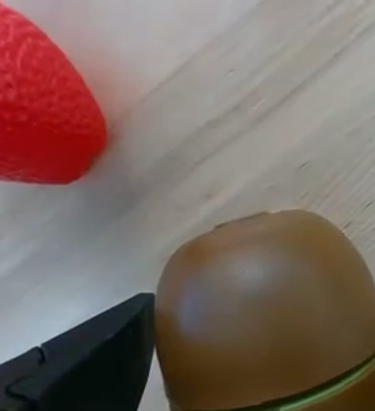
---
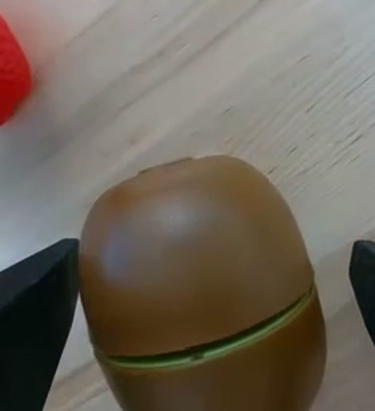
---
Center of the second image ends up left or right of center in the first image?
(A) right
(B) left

(A) right

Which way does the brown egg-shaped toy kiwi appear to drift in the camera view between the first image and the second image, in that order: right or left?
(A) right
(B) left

(B) left

